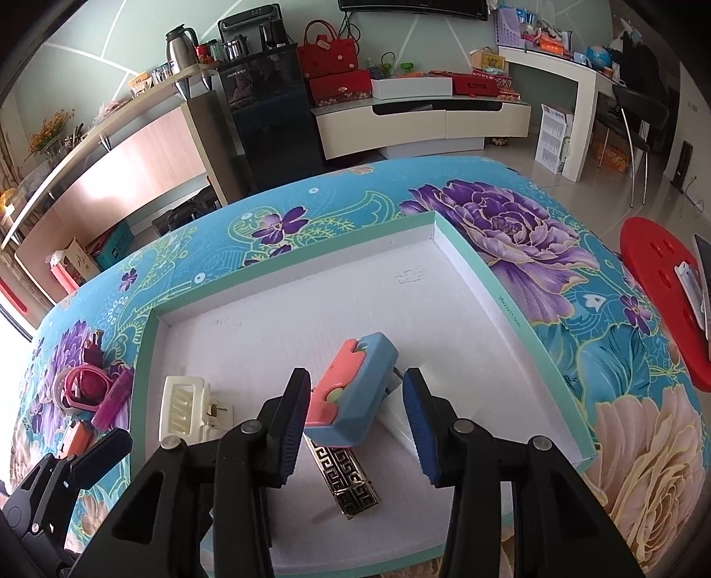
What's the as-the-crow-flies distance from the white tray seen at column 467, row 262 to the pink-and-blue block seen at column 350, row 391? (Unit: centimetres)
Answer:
14 cm
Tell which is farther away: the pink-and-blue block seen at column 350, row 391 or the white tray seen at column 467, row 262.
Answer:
the white tray
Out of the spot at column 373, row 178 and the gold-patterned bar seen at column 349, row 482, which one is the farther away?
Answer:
the spot at column 373, row 178
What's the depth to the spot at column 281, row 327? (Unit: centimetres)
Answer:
21 cm
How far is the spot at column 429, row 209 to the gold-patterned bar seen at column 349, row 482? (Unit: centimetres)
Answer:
26 cm
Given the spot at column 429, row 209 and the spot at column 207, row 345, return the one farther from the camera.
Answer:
the spot at column 429, row 209
